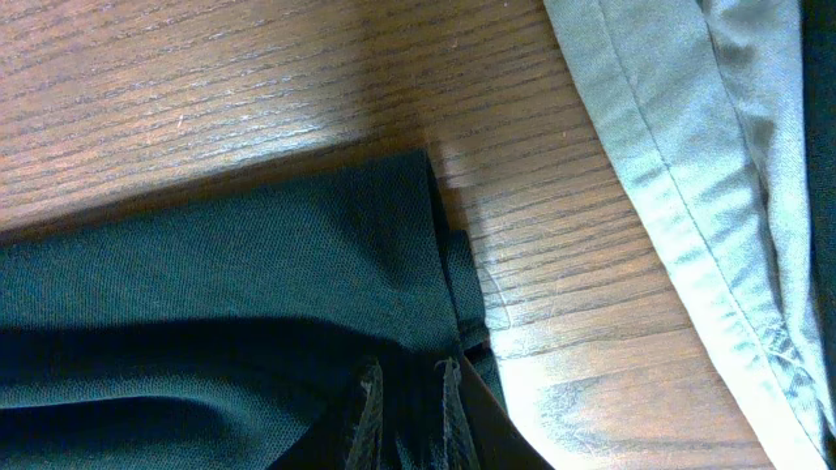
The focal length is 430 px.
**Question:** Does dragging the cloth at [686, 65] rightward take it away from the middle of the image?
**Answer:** yes

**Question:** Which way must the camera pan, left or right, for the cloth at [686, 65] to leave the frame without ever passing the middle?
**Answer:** left

